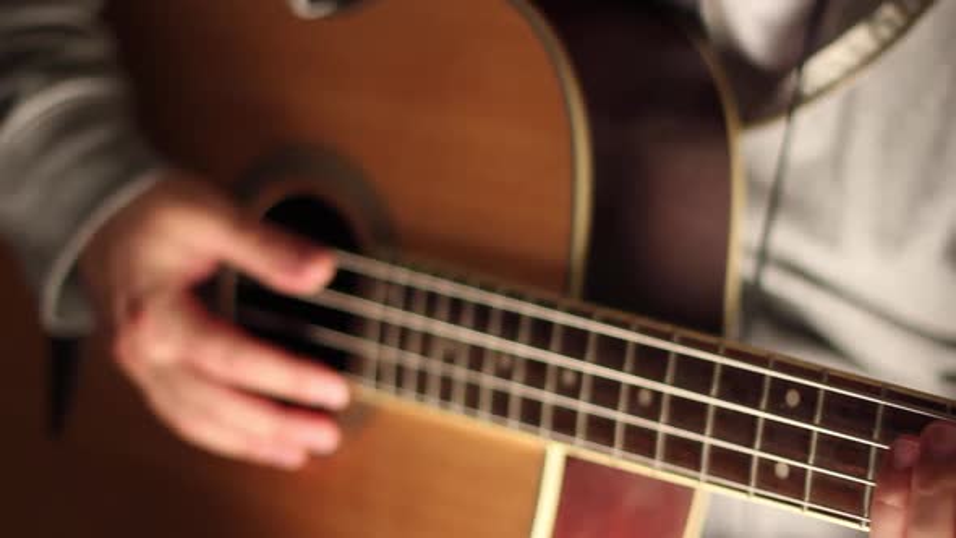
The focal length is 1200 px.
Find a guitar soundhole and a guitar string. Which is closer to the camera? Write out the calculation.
Guitar soundhole: at (300, 310), depth ≈ 56.9 cm
Guitar string: at (532, 394), depth ≈ 51.7 cm
Compare the depths: 51.7 < 56.9
Closer: guitar string
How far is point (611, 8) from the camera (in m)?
0.530
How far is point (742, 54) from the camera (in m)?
0.525
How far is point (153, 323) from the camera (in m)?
0.566
